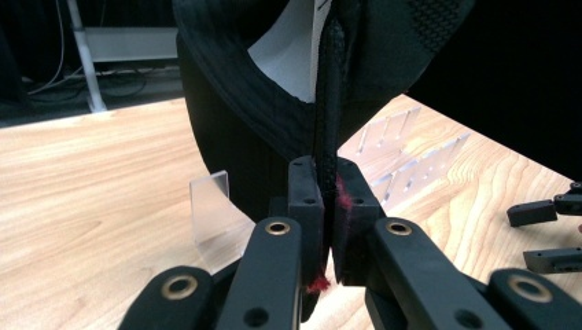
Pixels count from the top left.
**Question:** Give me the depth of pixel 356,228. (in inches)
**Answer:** 3.2 inches

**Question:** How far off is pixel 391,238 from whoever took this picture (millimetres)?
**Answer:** 70 millimetres

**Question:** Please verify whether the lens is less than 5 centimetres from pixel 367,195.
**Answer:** Nope

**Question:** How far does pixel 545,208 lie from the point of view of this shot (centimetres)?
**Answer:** 37.7 centimetres

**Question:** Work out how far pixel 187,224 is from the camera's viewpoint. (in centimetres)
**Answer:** 36.7 centimetres

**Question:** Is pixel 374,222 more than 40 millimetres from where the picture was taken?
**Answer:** Yep

